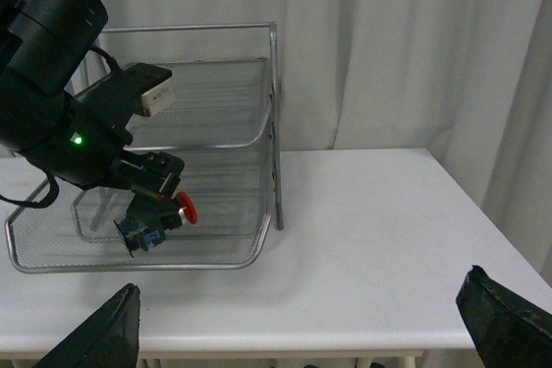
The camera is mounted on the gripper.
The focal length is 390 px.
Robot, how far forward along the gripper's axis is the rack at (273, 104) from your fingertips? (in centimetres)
~40 cm

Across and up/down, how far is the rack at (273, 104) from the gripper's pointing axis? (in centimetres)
right: 2 cm and down: 7 cm

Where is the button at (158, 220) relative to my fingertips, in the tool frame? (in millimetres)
left: 96 mm, down: 132 mm and forward: 230 mm

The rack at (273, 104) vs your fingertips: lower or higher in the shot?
higher

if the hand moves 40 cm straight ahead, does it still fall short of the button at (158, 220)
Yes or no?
no

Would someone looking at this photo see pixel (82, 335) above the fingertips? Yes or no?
no

